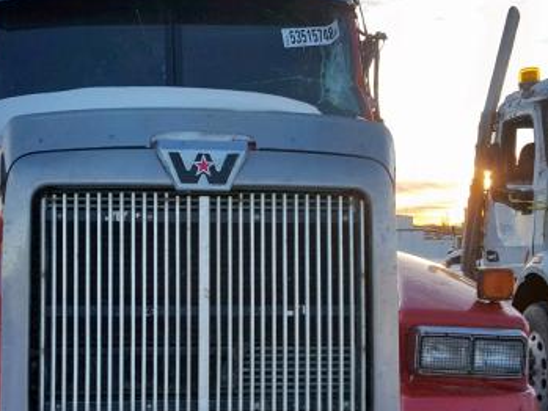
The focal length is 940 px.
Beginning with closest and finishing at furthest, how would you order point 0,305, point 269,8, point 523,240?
point 0,305, point 269,8, point 523,240

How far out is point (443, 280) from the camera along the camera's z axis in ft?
12.6

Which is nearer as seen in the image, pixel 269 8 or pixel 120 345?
pixel 120 345

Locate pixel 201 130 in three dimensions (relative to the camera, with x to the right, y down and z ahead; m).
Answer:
(-0.24, -0.25, 3.19)

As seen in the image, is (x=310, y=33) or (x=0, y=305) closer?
(x=0, y=305)

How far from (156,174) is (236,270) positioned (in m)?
0.41

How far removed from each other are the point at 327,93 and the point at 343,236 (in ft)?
5.87

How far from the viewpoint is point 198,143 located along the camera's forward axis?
3123 mm

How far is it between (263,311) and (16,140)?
3.31 feet

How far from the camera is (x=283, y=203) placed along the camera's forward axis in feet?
10.5

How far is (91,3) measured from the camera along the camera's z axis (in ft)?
16.0

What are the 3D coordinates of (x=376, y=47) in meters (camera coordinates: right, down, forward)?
(0.57, -0.88, 5.39)

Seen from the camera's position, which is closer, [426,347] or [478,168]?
[426,347]

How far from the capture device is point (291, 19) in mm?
5021

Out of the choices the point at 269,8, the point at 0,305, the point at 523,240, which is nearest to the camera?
the point at 0,305

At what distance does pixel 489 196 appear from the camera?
880cm

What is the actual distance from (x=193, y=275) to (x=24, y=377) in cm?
64

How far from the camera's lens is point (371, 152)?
3290 millimetres

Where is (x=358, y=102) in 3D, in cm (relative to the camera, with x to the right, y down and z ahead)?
(43, -53, 495)

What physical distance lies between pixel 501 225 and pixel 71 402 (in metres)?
6.26

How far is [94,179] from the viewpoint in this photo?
307 cm

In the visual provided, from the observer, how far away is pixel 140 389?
10.1 ft

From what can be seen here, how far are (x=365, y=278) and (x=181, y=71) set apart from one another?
1.91 m
